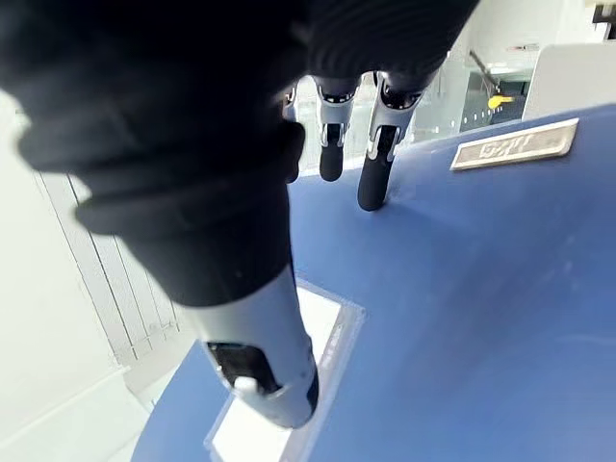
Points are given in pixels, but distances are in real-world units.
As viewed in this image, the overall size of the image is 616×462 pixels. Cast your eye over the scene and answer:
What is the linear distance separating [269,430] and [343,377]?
3.2 centimetres

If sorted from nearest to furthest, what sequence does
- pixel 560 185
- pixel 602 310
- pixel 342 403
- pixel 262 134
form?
pixel 262 134 → pixel 602 310 → pixel 342 403 → pixel 560 185

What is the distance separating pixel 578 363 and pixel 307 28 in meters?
0.097

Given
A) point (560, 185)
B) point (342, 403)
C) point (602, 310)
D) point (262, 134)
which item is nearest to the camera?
point (262, 134)

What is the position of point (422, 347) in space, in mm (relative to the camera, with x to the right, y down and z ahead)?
(38, 33, 92)

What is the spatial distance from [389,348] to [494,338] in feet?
0.100

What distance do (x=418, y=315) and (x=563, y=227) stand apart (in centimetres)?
6.2

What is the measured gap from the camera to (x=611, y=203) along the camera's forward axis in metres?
0.098

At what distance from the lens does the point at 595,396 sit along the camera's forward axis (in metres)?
0.065

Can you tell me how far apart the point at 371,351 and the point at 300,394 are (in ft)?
0.118

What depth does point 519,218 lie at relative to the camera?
0.375 ft

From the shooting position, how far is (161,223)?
2.09 inches

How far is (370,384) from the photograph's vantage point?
97 millimetres

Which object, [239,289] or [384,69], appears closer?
[239,289]

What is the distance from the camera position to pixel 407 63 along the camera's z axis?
80 millimetres

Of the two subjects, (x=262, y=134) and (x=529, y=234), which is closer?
(x=262, y=134)

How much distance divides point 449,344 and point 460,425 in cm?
2.2

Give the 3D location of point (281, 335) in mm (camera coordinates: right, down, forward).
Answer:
(-4, 20, 63)

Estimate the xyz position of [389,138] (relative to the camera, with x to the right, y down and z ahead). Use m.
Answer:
(0.042, -0.049, 0.136)

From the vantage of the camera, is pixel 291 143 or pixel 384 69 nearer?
pixel 291 143

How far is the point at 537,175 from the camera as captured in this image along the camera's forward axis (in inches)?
4.93

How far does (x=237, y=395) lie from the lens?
66 mm

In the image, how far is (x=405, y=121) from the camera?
0.429 feet
